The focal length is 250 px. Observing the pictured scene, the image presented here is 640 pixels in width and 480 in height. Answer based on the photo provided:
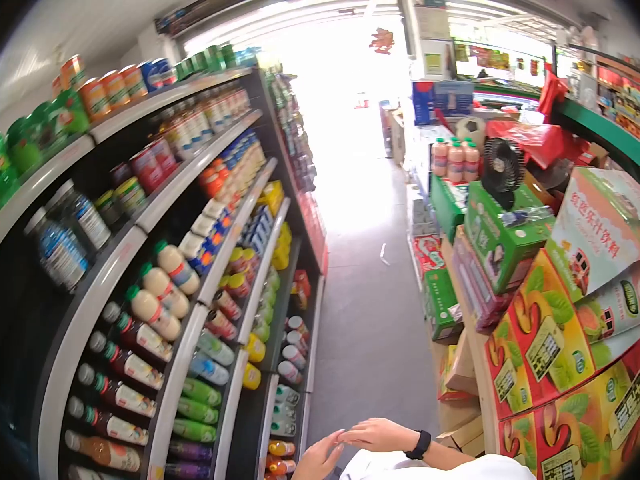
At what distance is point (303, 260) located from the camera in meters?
1.640

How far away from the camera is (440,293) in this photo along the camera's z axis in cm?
121.6

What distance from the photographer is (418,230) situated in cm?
169.0

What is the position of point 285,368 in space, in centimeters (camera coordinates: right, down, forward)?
(-17.7, 64.9, 111.1)

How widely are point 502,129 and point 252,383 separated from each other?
1.511 metres

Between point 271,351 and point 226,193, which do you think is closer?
point 226,193

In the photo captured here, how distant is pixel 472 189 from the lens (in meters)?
0.595

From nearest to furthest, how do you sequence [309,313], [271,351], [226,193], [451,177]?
[226,193]
[451,177]
[271,351]
[309,313]

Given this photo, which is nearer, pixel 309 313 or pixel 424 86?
pixel 424 86

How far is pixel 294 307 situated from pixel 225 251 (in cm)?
85.1

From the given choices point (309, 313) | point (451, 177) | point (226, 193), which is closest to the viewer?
point (226, 193)

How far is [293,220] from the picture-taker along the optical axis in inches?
56.69

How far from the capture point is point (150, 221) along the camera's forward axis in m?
0.431

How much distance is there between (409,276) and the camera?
1.752 metres

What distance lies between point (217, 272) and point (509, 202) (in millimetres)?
821

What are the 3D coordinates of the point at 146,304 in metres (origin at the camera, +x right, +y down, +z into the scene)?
(-0.377, 0.140, 0.423)

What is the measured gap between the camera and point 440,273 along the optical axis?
1310 millimetres

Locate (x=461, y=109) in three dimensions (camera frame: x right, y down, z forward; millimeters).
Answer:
(822, -772, 1116)

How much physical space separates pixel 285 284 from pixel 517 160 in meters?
1.179

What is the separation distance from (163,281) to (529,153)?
130.9 centimetres

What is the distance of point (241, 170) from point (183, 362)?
0.733 metres

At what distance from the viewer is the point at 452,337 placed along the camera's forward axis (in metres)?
1.101
